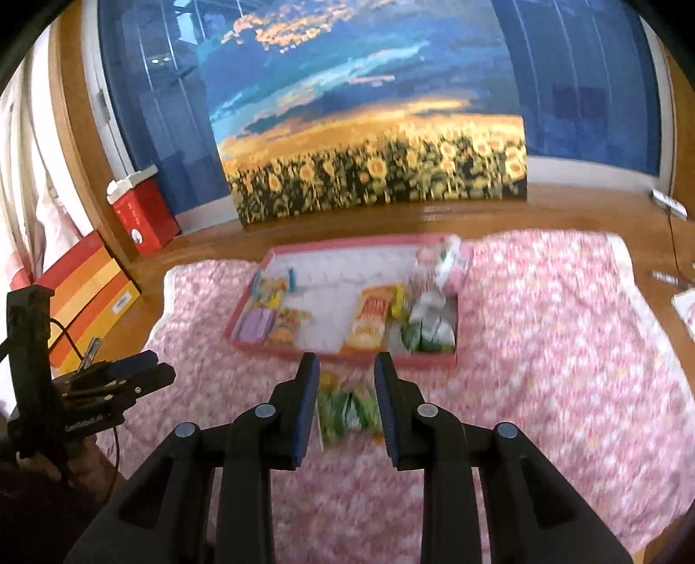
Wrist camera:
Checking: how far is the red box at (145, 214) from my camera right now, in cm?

51

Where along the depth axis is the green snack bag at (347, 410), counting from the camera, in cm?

21

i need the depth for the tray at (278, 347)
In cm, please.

29

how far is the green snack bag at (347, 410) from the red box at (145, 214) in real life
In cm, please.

67

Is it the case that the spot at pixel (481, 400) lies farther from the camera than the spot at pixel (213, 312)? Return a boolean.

False

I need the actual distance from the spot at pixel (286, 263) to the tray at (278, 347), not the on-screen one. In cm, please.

17

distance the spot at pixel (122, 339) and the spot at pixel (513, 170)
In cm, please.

89

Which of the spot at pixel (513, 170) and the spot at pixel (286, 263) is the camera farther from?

spot at pixel (286, 263)

